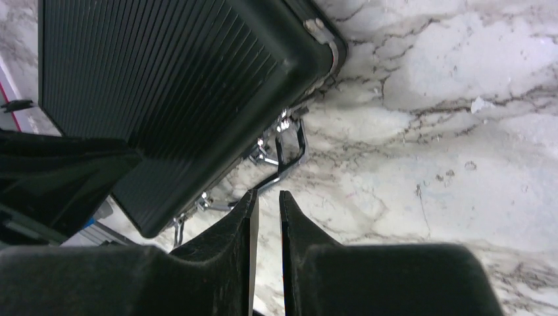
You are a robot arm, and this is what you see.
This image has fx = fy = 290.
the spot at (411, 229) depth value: 8 inches
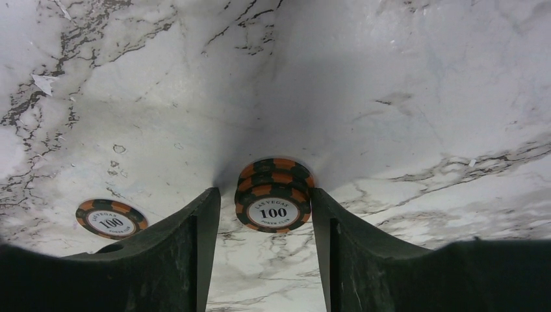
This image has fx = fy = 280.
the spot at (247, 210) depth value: 6 inches
